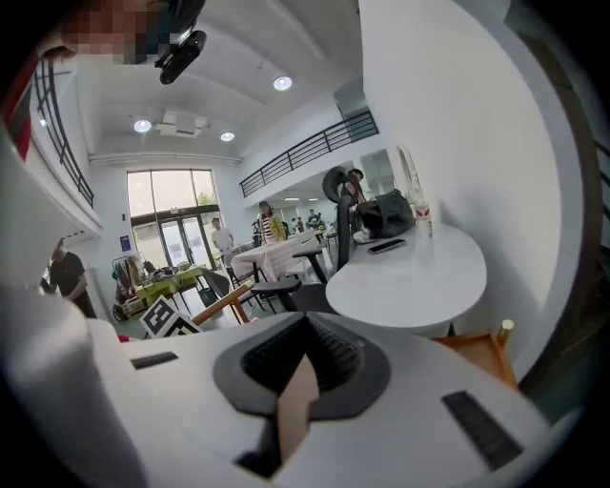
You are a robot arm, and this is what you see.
[request] Check whether the distance from the camera to the spot at (337, 125) is below 2 meters. Return a boolean.
[reply] False
[request] Which is nearest the camera out of the spot at (282, 207) and the spot at (271, 214)? Answer in a sentence.
[reply] Checking the spot at (282, 207) against the spot at (271, 214), the one with less depth is the spot at (271, 214).
[request] which one is more distant the spot at (340, 172) or the spot at (431, 209)
Answer in a sentence.
[reply] Given the spot at (340, 172) and the spot at (431, 209), the farther one from the lens is the spot at (431, 209).
[request] What is the distance between the camera and the spot at (190, 259)? Answer in a sentence.
[reply] The spot at (190, 259) is at a depth of 4.34 meters.
[request] Could you estimate how far the spot at (202, 193) is from the camera? Answer in a sentence.
[reply] The spot at (202, 193) lies at roughly 4.89 meters from the camera.
[request] Based on this photo, what's the distance between the spot at (340, 172) and the spot at (190, 259)? Answer in a sentence.
[reply] The spot at (340, 172) and the spot at (190, 259) sit about 5.77 meters from each other.
